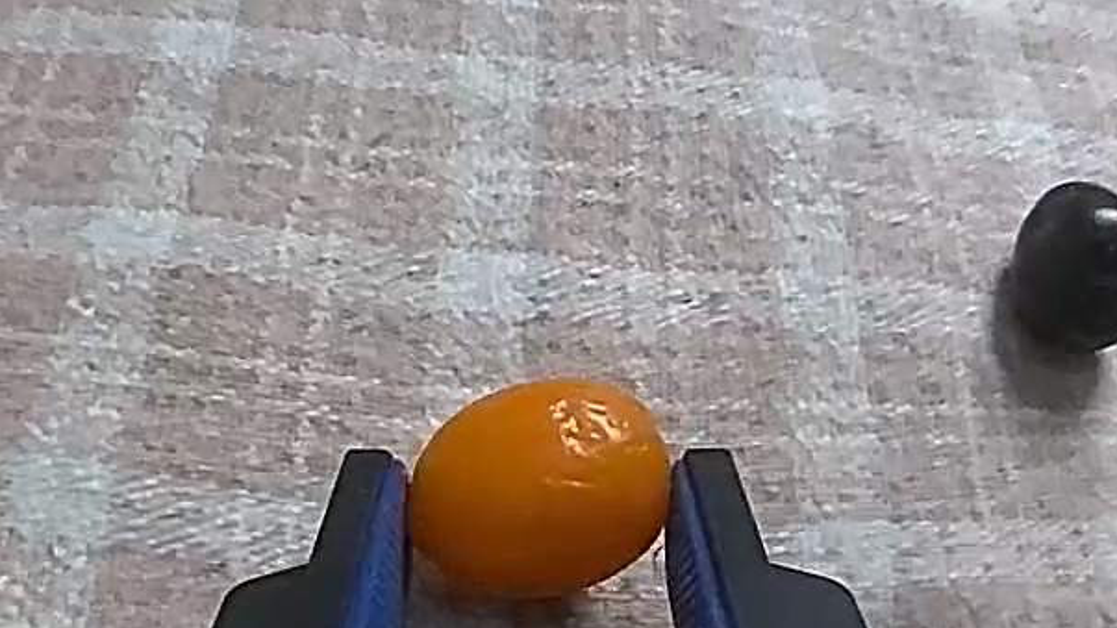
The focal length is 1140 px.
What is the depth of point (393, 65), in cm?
17.8
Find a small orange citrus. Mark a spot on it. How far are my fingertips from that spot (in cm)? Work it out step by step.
Where the fingertips would meet: pixel (538, 488), depth ≈ 13.1 cm
Small orange citrus: pixel (543, 482), depth ≈ 11.4 cm
Forward = object depth − fingertip depth = 11.4 − 13.1 = -1.7 cm
Right of the fingertips ≈ 0.1 cm
Down from the fingertips ≈ -0.5 cm
Distance = √(forward² + right² + down²) = √((-1.7)² + 0.1² + (-0.5)²) = 1.8 cm
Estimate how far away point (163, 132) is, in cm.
16.1
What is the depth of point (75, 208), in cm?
15.0
